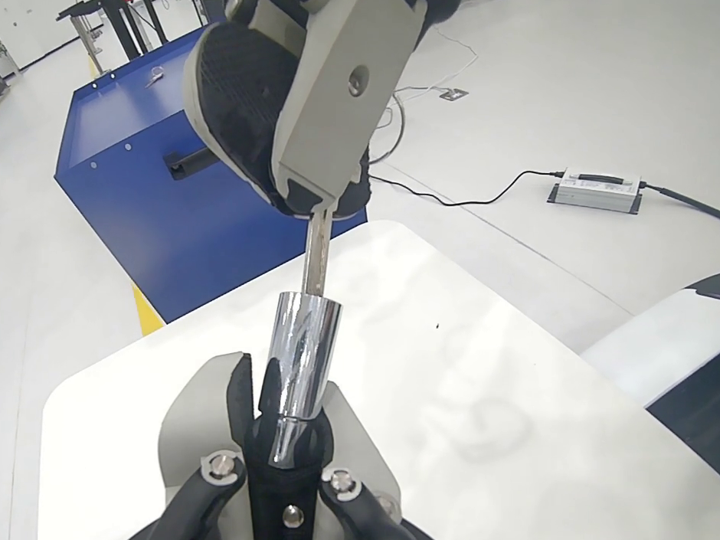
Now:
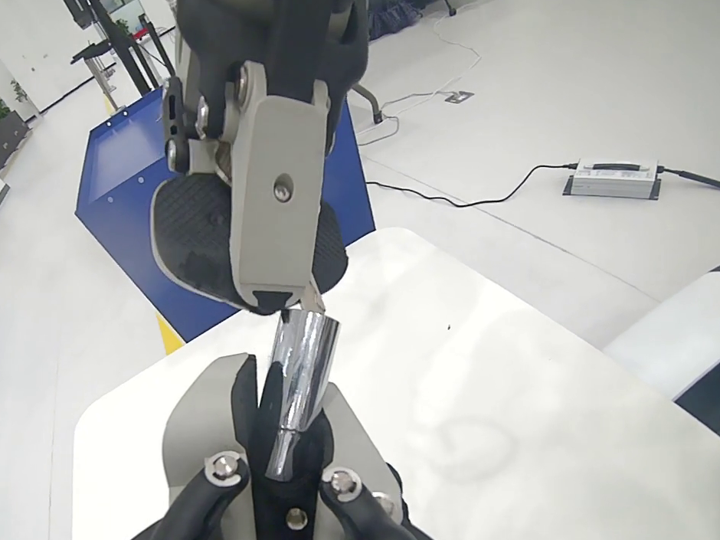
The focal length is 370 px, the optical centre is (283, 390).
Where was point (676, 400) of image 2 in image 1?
[648, 409]
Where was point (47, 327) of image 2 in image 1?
[16, 297]
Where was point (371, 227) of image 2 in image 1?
[364, 218]
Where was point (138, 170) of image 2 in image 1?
[125, 136]
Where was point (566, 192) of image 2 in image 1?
[550, 200]
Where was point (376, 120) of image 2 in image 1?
hidden
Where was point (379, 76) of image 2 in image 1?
hidden
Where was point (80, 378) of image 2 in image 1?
[49, 353]
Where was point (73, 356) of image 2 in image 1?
[43, 329]
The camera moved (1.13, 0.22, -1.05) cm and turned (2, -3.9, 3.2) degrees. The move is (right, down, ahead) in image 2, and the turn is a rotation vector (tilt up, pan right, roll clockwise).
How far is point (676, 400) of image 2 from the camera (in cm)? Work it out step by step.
Same point in image 1: (648, 409)
Lens distortion: too large to triangulate
Depth by eye: about 50.2 cm
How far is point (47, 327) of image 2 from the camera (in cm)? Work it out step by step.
Same point in image 1: (16, 297)
Lens distortion: too large to triangulate
Depth by eye: about 224.0 cm
